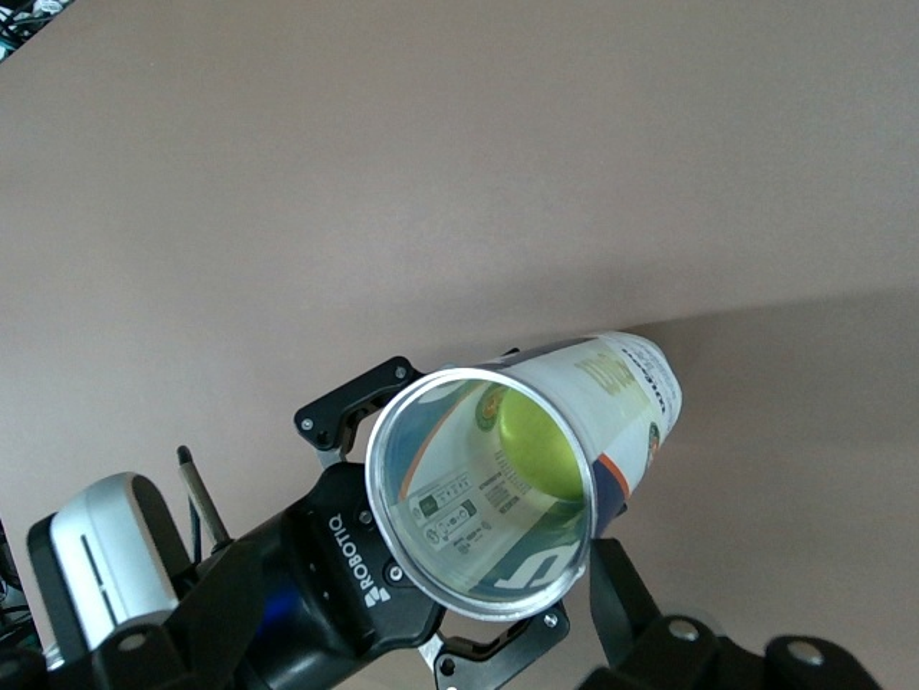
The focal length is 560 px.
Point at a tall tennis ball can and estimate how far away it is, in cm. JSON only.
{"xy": [506, 460], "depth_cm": 24.8}
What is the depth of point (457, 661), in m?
0.22
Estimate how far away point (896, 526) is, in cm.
29.2
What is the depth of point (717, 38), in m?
0.28
